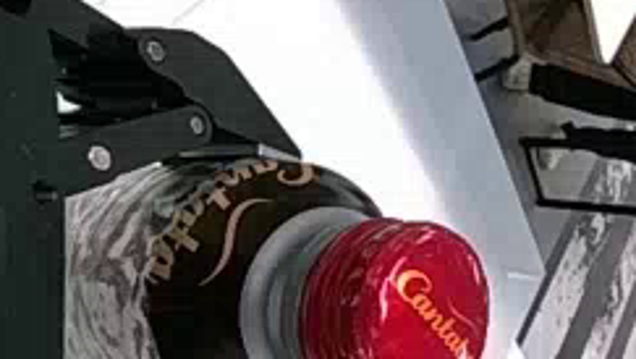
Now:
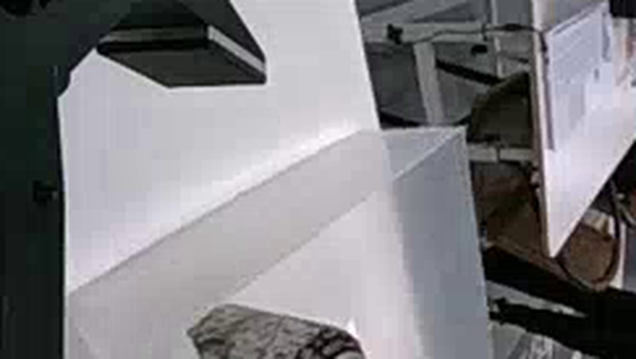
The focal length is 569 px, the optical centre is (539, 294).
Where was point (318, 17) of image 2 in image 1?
out of view
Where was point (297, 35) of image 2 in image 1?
out of view
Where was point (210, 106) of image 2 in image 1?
out of view
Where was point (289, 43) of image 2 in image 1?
out of view
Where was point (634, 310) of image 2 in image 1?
out of view
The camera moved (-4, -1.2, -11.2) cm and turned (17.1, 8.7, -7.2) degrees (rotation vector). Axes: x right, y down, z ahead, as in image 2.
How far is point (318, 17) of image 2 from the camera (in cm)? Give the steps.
Same point in image 1: out of view, so can't triangulate
Depth by eye ≈ 39.8 cm
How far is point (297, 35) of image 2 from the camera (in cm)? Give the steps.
Same point in image 1: out of view, so can't triangulate
Depth by eye ≈ 38.4 cm
